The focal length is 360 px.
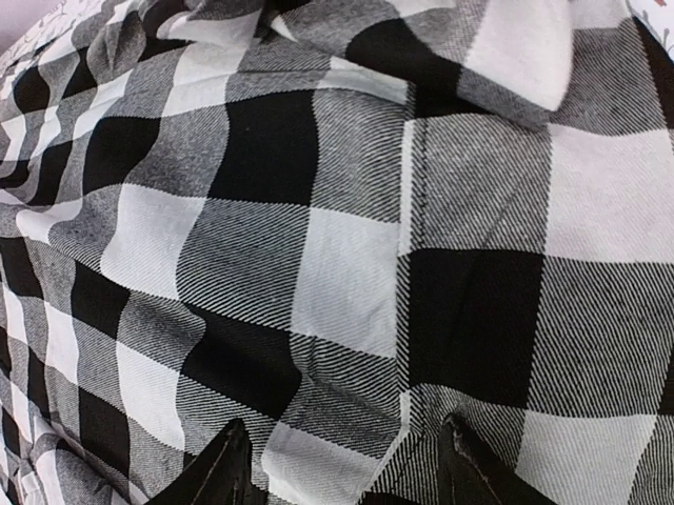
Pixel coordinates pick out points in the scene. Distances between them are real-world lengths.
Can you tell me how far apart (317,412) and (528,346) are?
6.3 centimetres

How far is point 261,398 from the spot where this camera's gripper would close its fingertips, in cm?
2.8

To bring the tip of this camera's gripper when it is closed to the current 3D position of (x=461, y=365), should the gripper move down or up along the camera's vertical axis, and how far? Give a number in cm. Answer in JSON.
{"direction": "up", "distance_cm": 2.2}

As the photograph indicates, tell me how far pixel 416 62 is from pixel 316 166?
0.140 ft

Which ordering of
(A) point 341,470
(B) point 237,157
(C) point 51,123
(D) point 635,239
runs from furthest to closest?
(C) point 51,123 > (B) point 237,157 > (A) point 341,470 > (D) point 635,239

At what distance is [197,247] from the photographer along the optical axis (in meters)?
0.115

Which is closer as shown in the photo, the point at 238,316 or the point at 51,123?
the point at 238,316

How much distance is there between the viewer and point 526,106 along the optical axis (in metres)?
0.081

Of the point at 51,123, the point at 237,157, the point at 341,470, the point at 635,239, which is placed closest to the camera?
the point at 635,239

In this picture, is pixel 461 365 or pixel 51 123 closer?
pixel 461 365

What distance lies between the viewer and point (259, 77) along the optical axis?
0.388 feet

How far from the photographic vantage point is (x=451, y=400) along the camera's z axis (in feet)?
0.283

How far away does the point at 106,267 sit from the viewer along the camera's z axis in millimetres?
128

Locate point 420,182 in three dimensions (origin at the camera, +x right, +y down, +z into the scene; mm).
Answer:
(21, -18, 91)

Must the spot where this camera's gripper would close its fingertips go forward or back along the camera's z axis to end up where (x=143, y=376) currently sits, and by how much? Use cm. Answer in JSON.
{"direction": "forward", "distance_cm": 2.3}

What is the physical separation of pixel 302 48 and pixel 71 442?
0.236 metres

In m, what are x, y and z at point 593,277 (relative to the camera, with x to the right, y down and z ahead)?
(0.065, 0.007, 0.076)

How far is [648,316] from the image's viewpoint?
67mm

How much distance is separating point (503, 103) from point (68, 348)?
21.3cm

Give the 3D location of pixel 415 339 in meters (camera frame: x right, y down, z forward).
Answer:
(0.020, 0.023, 0.091)

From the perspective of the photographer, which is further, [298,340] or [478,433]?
[298,340]

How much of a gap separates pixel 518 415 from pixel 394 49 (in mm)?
105

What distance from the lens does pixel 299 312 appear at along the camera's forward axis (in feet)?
0.332

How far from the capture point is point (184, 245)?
4.59 inches

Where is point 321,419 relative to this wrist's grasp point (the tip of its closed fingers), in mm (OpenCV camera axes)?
(-6, -2, 6)

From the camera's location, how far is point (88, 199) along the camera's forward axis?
0.474 ft

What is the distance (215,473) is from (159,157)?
0.119 m
